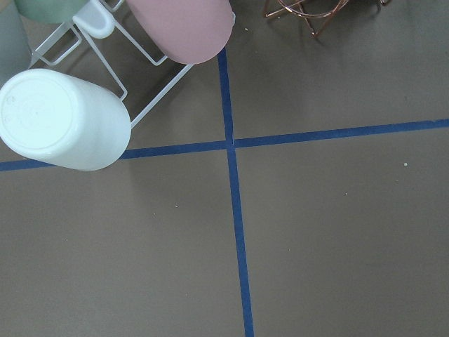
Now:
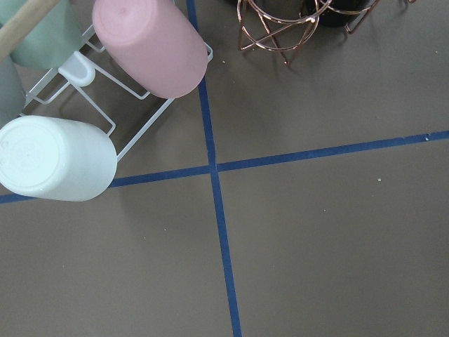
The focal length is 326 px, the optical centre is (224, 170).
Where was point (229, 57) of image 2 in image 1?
[253, 25]
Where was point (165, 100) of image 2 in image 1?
[183, 65]
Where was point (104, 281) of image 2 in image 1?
[110, 258]
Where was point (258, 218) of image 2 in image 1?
[275, 199]
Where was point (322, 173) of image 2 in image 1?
[345, 155]
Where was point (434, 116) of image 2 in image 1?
out of view
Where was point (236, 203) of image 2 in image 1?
[253, 182]
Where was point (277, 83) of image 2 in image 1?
[303, 55]
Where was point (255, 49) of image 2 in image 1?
[281, 17]
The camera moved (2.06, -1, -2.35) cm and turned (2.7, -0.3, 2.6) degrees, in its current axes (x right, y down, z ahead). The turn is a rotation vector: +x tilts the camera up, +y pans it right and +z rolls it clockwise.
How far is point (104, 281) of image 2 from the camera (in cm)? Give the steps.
Same point in image 1: (110, 258)
Lens distortion: small
Corrected for the turn = (110, 258) rotated by (-2.7, 0.3, -2.6) degrees = (115, 280)
Disparity in x = 115 − 104 = 11 px
Pixels from centre = 115 − 224 = -109 px
Depth = (focal length × move right − pixels from centre × move ahead) / disparity = (326 × 2.06 − (-109) × (-2.35)) / 11 = (671.56 − 256.15) / 11 = 415.41 / 11 = 37.8 cm
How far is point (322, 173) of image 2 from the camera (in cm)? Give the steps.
Same point in image 1: (345, 155)
Lens distortion: small
Corrected for the turn = (345, 155) rotated by (-2.7, 0.3, -2.6) degrees = (346, 165)
Disparity in x = 346 − 322 = 24 px
Pixels from centre = 346 − 224 = 122 px
Depth = (focal length × move right − pixels from centre × move ahead) / disparity = (326 × 2.06 − 122 × (-2.35)) / 24 = (671.56 − (-286.7)) / 24 = 958.26 / 24 = 39.9 cm
